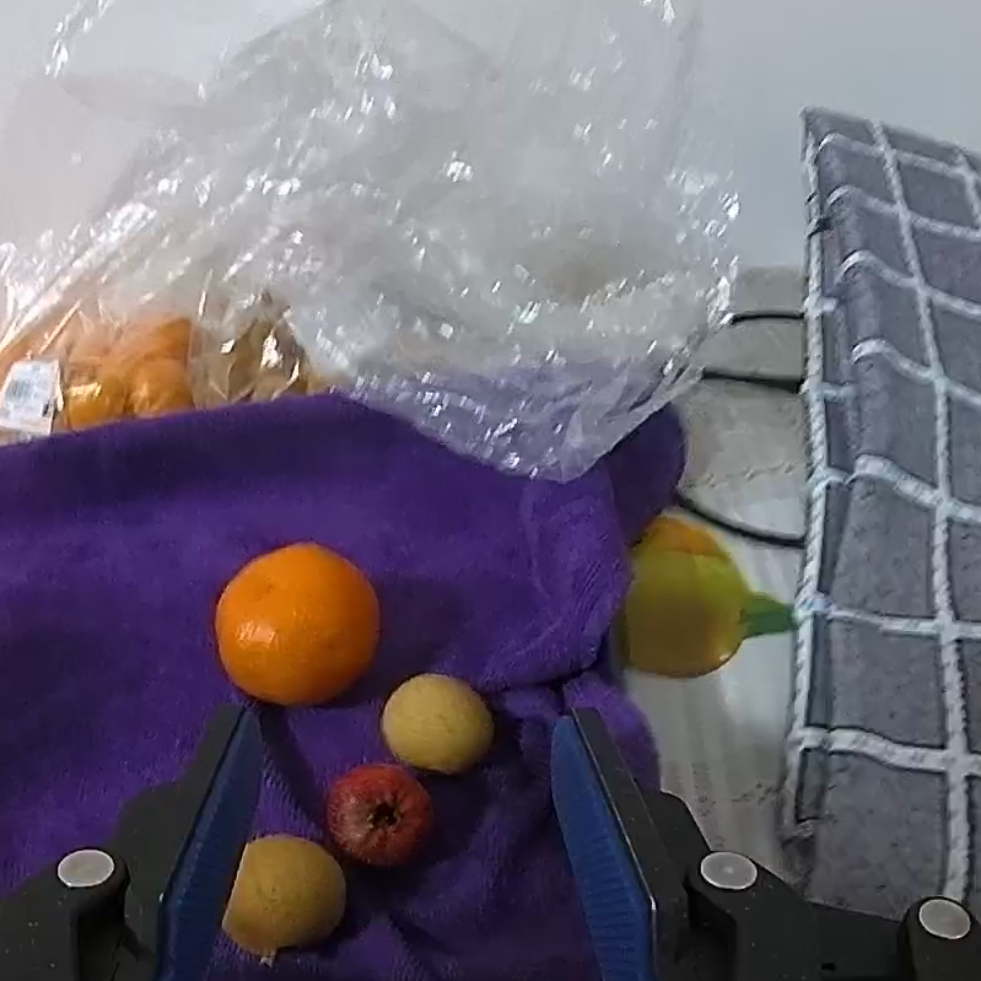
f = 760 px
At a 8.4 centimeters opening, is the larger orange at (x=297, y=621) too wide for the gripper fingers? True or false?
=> False
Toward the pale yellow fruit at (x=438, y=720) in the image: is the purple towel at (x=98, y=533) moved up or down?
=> Down
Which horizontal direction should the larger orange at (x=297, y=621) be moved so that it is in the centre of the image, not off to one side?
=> Right
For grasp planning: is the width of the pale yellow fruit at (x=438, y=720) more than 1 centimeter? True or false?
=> True
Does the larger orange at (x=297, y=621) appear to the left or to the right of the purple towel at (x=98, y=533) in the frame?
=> Right
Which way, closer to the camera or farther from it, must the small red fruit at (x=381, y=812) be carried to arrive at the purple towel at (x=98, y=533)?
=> Farther
